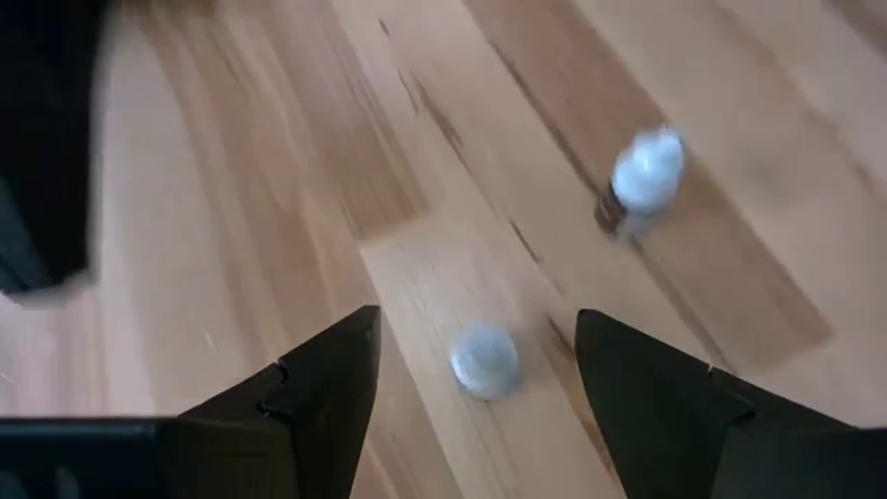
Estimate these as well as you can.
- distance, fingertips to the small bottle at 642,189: 2.6 inches
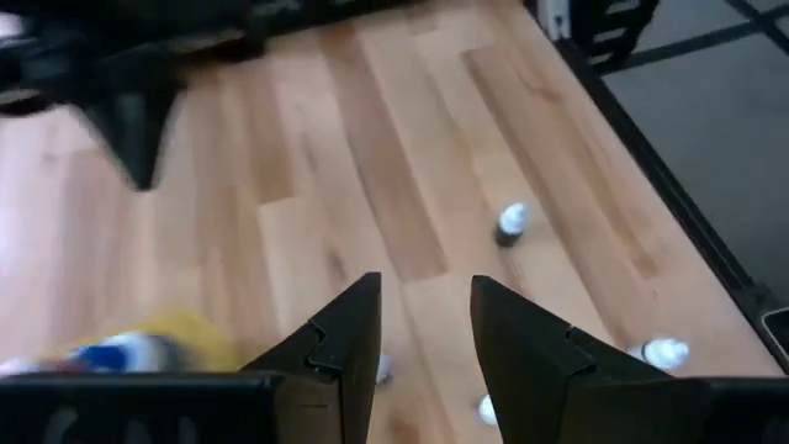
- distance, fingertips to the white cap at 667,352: 7.8 inches
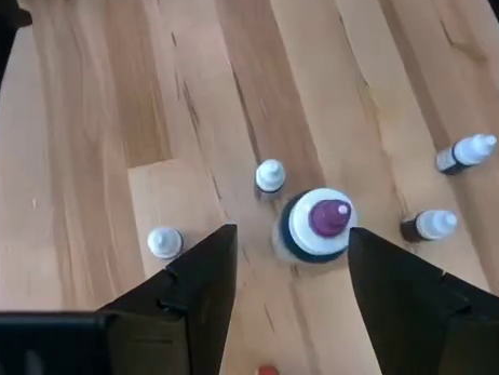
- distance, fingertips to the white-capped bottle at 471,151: 6.5 inches
